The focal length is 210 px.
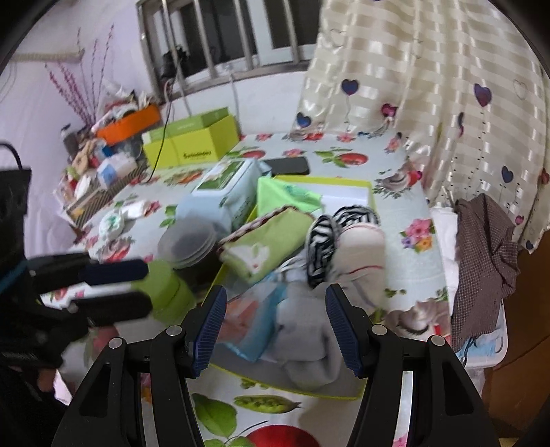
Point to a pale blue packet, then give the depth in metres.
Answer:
(254,323), 0.145 metres

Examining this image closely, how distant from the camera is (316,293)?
0.173 meters

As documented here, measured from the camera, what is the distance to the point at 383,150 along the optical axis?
401 millimetres

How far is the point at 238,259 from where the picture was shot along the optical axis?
0.189 metres

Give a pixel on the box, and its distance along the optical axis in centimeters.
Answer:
(323, 390), 12.1 centimeters

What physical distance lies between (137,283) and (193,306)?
0.215 ft

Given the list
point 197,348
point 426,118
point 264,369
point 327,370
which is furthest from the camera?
point 426,118

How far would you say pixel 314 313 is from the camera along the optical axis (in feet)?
0.489

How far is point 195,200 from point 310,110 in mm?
409

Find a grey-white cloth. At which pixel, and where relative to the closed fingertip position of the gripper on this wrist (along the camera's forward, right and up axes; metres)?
[306, 340], offset (0.006, 0.022, -0.039)

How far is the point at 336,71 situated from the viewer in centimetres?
38.1

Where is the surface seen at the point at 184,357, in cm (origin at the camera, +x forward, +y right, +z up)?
(6.6, -3.4, -4.7)

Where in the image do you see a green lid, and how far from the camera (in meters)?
[168, 292], 0.176 meters

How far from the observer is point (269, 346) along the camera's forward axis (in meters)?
0.168

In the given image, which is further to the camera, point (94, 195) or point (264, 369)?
point (94, 195)

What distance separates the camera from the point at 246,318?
0.467ft

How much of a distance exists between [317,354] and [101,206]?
2.254 feet

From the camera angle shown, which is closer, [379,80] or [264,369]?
[264,369]

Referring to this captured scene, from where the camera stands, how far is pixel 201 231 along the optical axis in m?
0.221

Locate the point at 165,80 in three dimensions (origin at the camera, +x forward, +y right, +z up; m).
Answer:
(0.569, -0.414, 0.584)

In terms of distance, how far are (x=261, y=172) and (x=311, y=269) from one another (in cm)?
19.6
